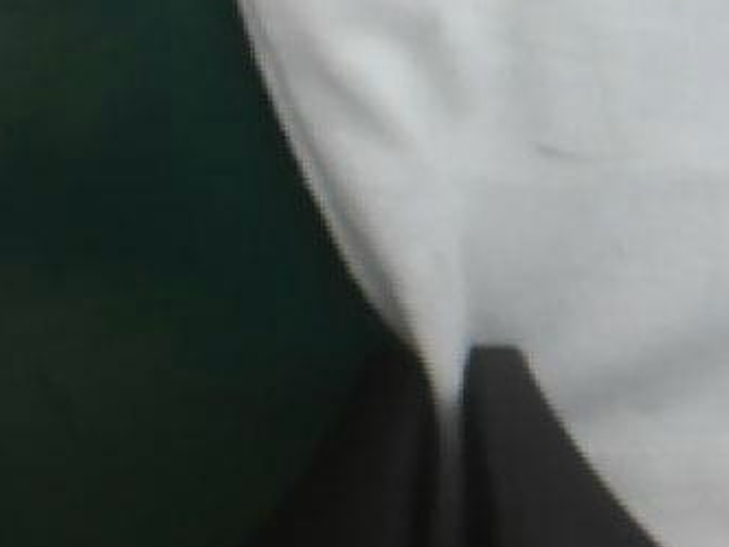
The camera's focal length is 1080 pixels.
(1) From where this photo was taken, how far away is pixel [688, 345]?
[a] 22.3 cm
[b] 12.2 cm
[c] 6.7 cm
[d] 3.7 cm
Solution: b
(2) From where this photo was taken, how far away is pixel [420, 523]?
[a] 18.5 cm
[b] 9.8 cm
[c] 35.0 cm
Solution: b
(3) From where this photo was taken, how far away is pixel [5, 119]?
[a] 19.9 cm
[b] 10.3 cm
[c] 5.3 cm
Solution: b
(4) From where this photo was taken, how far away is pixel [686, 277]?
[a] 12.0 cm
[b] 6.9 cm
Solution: a
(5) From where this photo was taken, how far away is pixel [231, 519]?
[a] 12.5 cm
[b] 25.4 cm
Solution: a
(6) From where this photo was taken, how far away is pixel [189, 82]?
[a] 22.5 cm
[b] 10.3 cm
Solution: b
